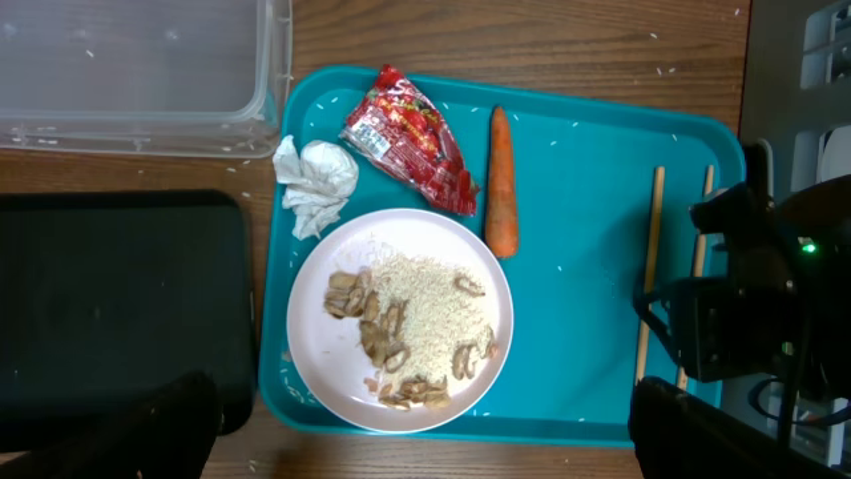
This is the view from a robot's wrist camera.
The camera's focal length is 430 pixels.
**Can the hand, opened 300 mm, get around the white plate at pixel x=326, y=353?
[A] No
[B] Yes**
[B]

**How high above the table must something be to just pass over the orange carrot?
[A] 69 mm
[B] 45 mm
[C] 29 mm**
[C]

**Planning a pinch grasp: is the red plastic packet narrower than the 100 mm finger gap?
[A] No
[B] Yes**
[B]

